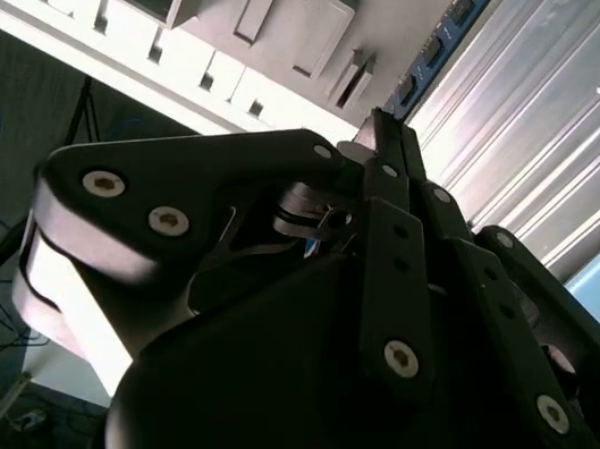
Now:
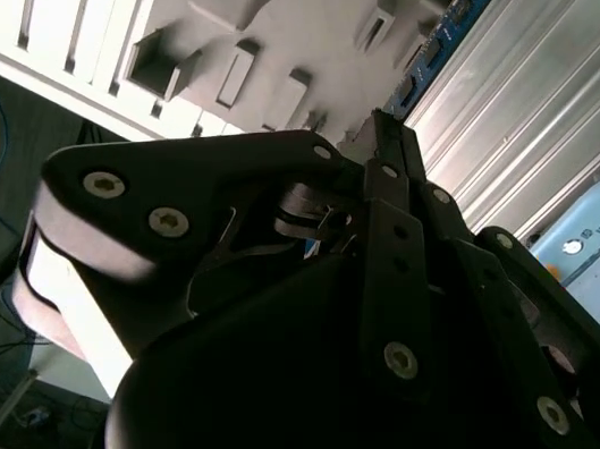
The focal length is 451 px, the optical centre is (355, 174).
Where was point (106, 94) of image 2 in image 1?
[91, 31]
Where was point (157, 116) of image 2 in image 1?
[156, 60]
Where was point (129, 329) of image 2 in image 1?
on the gripper
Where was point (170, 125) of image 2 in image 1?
[174, 72]
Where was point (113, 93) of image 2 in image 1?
[101, 29]
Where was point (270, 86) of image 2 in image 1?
[304, 15]
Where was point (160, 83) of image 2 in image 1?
[161, 5]
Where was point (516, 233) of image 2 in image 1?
[599, 212]
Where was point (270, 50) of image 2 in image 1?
out of view
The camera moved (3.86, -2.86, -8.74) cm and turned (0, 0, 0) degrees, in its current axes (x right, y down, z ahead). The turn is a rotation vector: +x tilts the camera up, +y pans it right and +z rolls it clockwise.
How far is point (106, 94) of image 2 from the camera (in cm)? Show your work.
In image 1: (91, 31)
Lens distortion: small
Without the rotation = (91, 31) rotated by (0, 0, 0) degrees = (91, 31)
Disparity in y = 31 − 94 = -63 px
Pixels from centre = 31 − 174 = -143 px
Depth = (focal length × move down − pixels from centre × move ahead) / disparity = (451 × (-2.86) − (-143) × (-8.74)) / (-63) = (-1289.86 − 1249.82) / (-63) = -2539.68 / (-63) = 40.3 cm
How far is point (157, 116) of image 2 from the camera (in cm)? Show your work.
In image 1: (156, 60)
Lens distortion: small
Without the rotation = (156, 60) rotated by (0, 0, 0) degrees = (156, 60)
Disparity in y = 60 − 116 = -56 px
Pixels from centre = 60 − 174 = -114 px
Depth = (focal length × move down − pixels from centre × move ahead) / disparity = (451 × (-2.86) − (-114) × (-8.74)) / (-56) = (-1289.86 − 996.36) / (-56) = -2286.22 / (-56) = 40.8 cm
